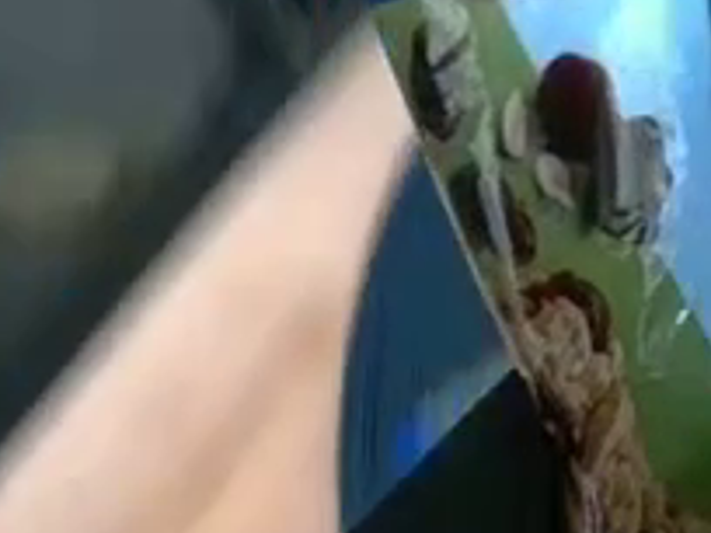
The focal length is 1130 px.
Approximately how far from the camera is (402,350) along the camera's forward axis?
11.01 inches

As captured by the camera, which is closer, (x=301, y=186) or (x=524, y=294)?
(x=524, y=294)

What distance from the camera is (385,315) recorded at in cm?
28.4

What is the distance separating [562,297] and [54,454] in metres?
0.22

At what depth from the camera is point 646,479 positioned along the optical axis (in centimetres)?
8.5

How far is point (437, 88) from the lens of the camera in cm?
8.0

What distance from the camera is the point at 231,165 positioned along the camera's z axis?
12.30 inches

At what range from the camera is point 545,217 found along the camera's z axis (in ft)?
0.26

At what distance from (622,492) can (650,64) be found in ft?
0.11

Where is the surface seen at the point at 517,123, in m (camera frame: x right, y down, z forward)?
(0.012, -0.010, 0.079)

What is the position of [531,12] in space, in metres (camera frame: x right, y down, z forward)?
(0.012, -0.017, 0.076)

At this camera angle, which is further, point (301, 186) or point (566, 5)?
point (301, 186)

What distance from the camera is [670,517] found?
3.40 inches

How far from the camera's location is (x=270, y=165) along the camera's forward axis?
30.9 centimetres

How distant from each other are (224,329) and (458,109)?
8.47 inches

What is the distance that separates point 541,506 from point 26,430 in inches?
9.02

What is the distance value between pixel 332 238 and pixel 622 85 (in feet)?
0.72

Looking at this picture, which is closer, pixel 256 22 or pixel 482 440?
pixel 482 440

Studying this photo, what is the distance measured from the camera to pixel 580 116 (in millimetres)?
77

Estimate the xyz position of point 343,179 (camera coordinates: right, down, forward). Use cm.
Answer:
(-0.2, -2.3, 30.2)

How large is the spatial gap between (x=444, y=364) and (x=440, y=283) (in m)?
0.02
